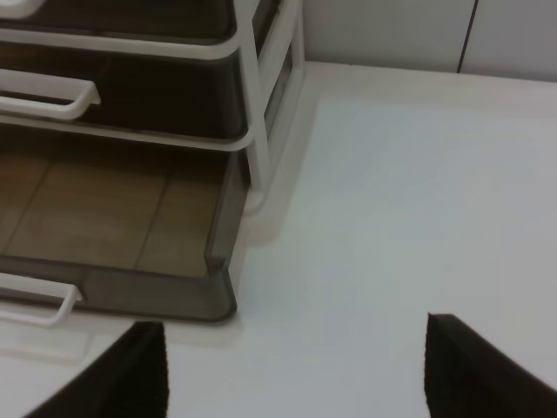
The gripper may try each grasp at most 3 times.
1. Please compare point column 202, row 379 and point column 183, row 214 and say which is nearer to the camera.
point column 202, row 379
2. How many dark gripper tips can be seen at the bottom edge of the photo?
Two
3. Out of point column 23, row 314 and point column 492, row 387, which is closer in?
point column 492, row 387
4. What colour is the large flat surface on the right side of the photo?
White or pale grey
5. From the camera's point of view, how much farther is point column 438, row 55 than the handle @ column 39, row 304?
13.5 cm
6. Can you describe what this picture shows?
A dark grey cabinet-like object with pale trim and an open drawer stands on a white surface, with two dark gripper tips at the bottom edge.
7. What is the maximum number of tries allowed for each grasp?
3 tries
